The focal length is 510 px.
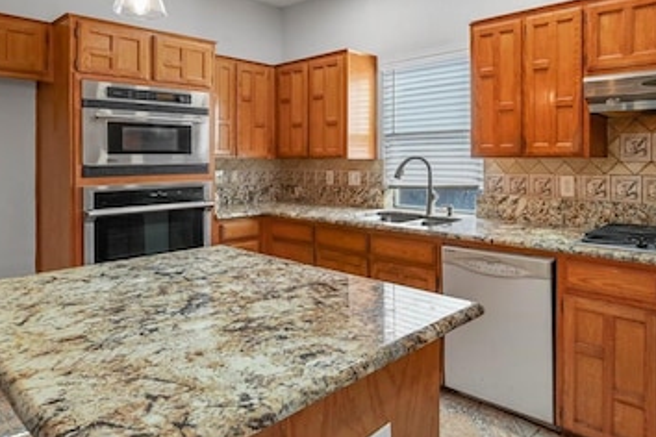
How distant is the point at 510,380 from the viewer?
2.55m

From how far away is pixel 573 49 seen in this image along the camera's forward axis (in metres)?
2.43

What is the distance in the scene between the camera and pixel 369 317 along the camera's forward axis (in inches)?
49.6

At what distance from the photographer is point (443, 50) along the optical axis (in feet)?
11.3

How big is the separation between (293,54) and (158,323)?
152 inches

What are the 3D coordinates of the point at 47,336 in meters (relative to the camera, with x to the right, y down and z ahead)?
(-0.59, 0.24, 1.21)

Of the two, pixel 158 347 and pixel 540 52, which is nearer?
pixel 158 347

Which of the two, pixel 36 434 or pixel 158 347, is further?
pixel 158 347

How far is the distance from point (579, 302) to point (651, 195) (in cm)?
79

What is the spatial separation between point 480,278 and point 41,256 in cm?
282

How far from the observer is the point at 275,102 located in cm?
450

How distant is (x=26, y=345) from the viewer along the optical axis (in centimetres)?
116

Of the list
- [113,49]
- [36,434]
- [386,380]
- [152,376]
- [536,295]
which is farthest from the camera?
[113,49]

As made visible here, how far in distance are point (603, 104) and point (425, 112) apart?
60.2 inches

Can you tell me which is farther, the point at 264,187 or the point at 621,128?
the point at 264,187

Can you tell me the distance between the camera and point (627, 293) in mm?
2064

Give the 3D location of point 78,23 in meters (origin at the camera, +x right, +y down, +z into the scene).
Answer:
(-1.45, -1.17, 3.15)

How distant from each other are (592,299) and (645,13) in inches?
53.8

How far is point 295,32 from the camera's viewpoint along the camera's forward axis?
4664mm

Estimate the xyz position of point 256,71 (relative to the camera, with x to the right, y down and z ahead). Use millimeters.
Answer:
(-581, -1267, 4354)

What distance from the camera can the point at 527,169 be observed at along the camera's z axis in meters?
3.02

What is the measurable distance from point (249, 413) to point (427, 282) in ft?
7.19

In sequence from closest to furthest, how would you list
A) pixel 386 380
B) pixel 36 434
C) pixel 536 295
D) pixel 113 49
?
pixel 36 434
pixel 386 380
pixel 536 295
pixel 113 49
